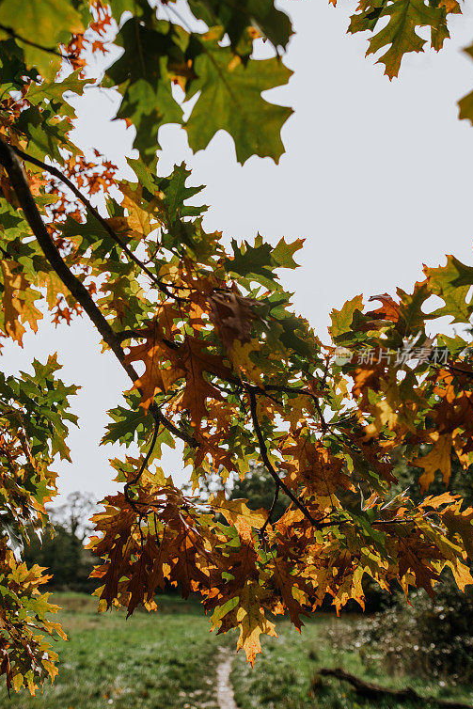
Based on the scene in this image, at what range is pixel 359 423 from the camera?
7.07 ft

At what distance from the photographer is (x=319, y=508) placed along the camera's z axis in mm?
2234

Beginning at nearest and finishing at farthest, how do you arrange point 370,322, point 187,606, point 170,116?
1. point 170,116
2. point 370,322
3. point 187,606

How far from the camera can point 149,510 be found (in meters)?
1.94

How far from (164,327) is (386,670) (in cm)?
1234

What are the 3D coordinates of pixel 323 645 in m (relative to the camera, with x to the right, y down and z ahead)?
(2.80, 9.34, 13.24)

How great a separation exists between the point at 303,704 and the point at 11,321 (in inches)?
361

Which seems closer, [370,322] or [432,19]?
[370,322]

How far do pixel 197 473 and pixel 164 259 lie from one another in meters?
1.37

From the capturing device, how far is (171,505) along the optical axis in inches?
72.1

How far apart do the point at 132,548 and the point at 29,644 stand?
5.39 feet

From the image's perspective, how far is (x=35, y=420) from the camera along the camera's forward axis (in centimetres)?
251

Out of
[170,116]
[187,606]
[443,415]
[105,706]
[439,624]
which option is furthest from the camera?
[187,606]

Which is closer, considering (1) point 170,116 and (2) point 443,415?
(1) point 170,116

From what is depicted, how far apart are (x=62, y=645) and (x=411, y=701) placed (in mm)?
8843

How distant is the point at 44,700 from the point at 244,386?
8.41 meters

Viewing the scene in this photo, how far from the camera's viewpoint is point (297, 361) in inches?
85.2

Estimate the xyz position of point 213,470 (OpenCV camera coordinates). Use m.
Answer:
(-0.15, 0.79, 2.79)

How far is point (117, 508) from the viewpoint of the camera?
2.04 m

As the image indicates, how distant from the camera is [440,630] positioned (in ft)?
33.9

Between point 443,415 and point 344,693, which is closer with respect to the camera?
point 443,415

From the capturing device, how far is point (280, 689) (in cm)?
857

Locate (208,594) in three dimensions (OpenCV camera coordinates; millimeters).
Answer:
(-137, 1165, 1996)
